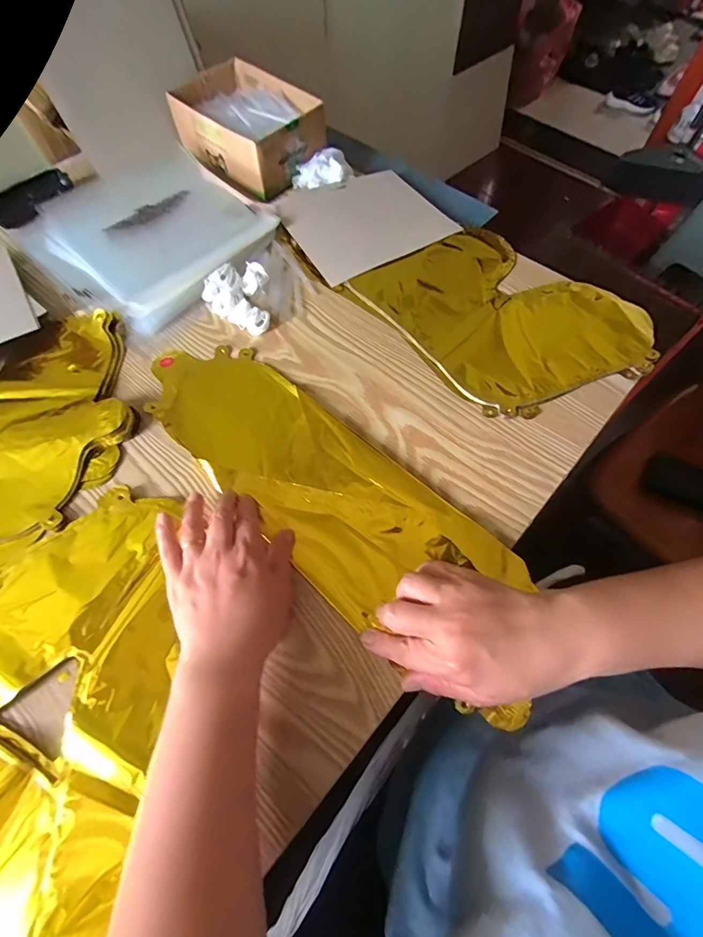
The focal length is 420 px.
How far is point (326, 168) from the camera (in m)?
0.560
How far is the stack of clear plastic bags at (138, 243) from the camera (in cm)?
52.3
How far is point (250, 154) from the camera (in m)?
0.543
